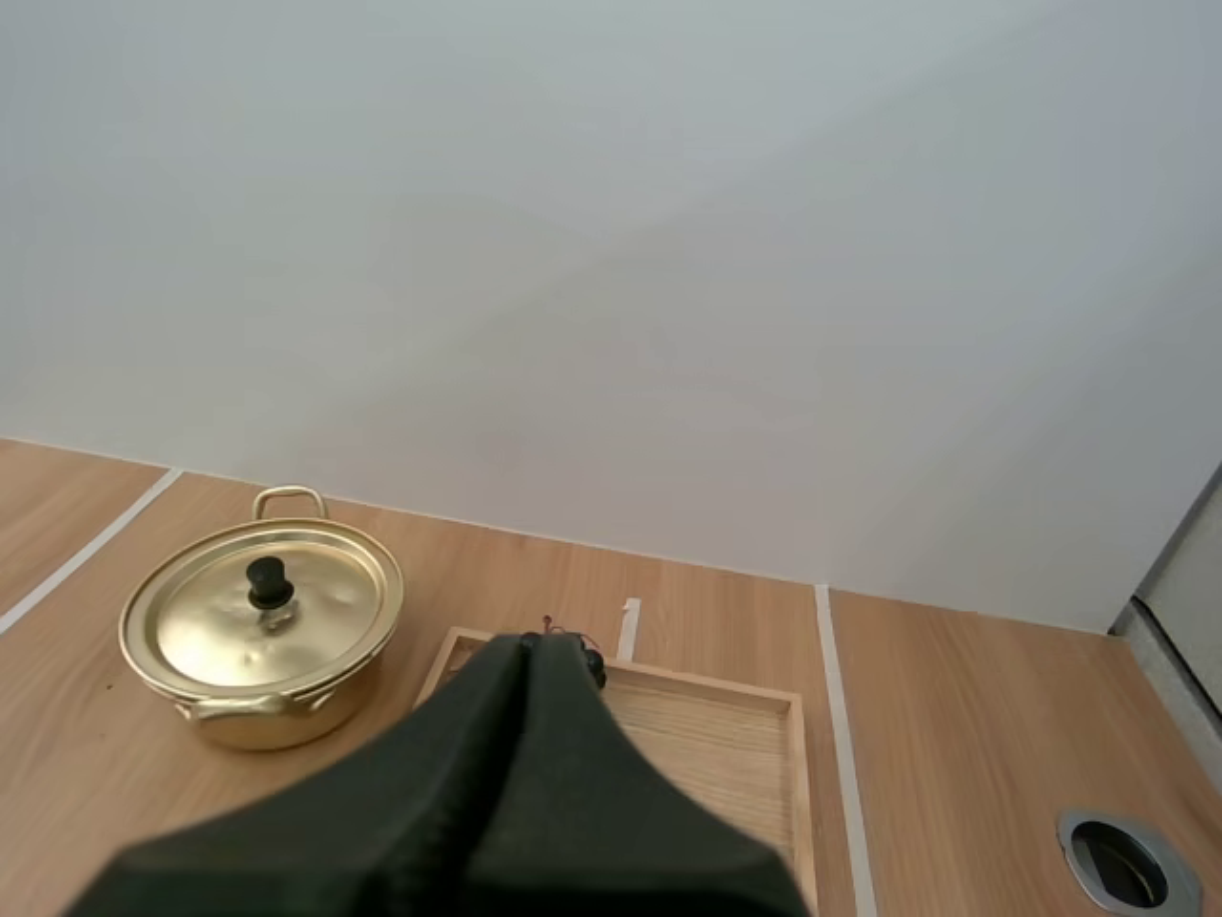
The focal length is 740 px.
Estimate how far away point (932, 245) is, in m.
0.497
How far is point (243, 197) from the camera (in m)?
0.546
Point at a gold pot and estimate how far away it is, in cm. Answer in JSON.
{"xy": [260, 629], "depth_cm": 46.1}
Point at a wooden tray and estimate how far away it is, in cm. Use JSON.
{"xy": [722, 740], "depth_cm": 50.9}
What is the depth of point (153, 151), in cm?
53.5
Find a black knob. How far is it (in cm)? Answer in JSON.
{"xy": [270, 593], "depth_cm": 47.2}
